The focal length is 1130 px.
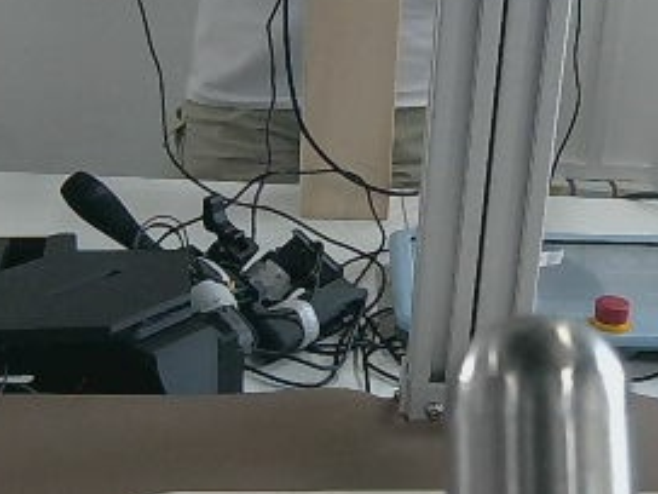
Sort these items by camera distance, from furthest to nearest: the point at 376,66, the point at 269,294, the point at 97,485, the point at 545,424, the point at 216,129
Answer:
the point at 216,129 > the point at 376,66 > the point at 269,294 > the point at 97,485 > the point at 545,424

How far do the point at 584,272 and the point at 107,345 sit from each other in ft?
1.628

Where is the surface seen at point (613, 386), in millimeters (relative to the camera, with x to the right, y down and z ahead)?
(27, 13, 104)

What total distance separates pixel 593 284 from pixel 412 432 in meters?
0.443

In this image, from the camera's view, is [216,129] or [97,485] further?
[216,129]

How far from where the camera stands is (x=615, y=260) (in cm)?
103.7

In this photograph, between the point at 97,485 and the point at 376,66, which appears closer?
the point at 97,485

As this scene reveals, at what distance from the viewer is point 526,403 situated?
0.330 feet

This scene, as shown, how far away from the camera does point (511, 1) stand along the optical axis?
1.701ft

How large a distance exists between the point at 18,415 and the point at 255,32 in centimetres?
99.3

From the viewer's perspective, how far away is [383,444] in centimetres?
57.2

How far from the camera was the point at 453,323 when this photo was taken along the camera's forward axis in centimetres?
57.9

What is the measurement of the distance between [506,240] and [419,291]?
0.176ft

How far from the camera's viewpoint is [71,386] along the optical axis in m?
0.669

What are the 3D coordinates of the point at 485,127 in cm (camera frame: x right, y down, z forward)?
(7.5, -5.8, 53.9)

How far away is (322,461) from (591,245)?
583 millimetres

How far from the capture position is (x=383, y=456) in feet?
1.845

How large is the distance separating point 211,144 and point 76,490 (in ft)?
3.413

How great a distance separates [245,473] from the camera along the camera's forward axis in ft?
1.800

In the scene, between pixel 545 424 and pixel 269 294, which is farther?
pixel 269 294

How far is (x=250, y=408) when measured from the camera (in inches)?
23.78

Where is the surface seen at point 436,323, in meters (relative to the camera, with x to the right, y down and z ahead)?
(0.056, 0.040, 0.585)

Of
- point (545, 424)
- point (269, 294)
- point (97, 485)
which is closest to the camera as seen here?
point (545, 424)
